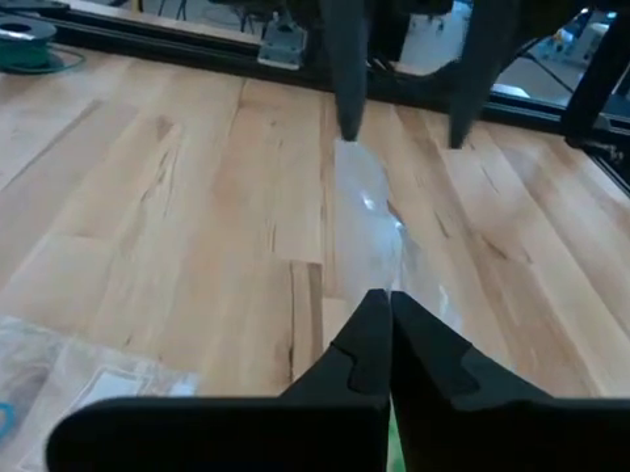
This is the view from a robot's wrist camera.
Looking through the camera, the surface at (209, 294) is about 26cm away.
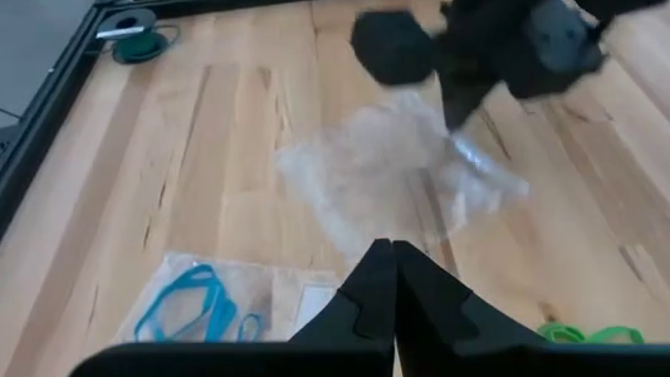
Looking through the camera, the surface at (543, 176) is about 32cm away.
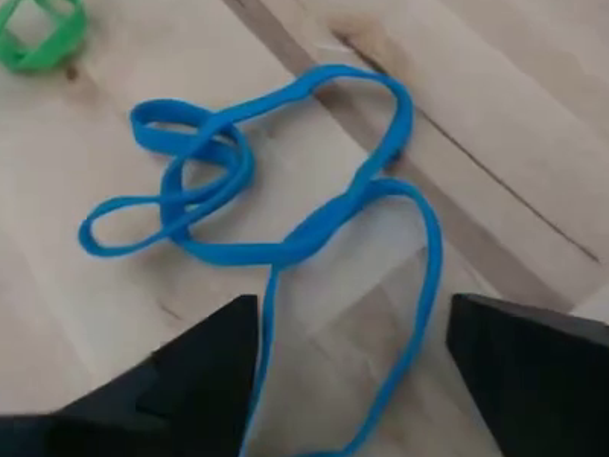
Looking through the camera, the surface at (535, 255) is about 11cm away.
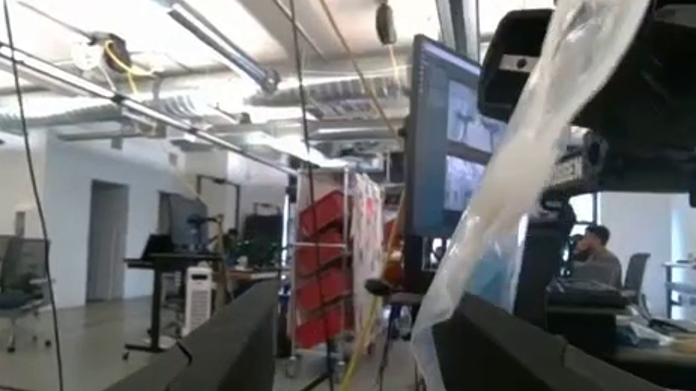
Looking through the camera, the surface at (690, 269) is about 452cm away.
